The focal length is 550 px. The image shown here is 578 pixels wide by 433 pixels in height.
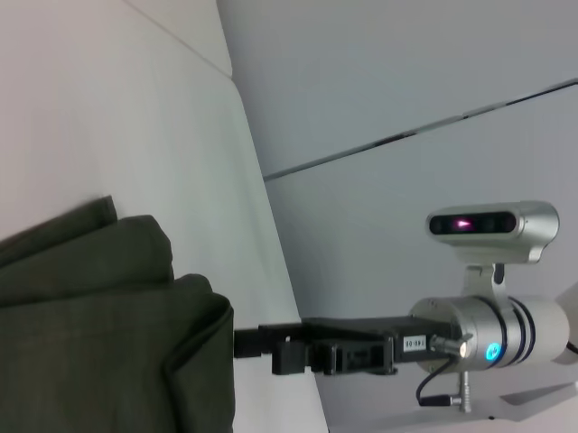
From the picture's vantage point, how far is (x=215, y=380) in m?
0.34

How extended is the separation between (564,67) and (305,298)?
44.8cm

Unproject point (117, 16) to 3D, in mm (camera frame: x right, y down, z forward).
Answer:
(-144, -178, 483)

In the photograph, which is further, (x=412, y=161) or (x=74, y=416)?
(x=412, y=161)

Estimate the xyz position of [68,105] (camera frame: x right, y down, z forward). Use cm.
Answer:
(-14.4, -7.7, 37.3)

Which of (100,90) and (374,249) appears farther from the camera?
(374,249)

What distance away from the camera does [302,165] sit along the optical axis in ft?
2.56

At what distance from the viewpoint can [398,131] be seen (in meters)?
0.75

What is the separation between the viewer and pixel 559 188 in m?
0.70

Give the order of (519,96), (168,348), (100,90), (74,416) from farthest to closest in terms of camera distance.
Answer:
(519,96)
(100,90)
(168,348)
(74,416)

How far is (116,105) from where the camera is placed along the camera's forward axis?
17.20 inches

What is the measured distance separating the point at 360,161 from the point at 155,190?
37.4 centimetres

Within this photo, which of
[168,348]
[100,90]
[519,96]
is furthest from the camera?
[519,96]

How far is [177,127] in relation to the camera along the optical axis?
0.54 metres

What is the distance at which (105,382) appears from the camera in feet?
0.97

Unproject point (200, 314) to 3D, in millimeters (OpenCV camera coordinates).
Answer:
(-54, 61, 356)

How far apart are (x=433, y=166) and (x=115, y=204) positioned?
47.2cm

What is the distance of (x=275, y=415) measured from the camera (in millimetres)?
571

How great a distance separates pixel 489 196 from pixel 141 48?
46.7 cm

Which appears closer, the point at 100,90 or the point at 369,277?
the point at 100,90

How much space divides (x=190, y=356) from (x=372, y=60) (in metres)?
0.55

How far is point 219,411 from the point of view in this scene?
34.7cm
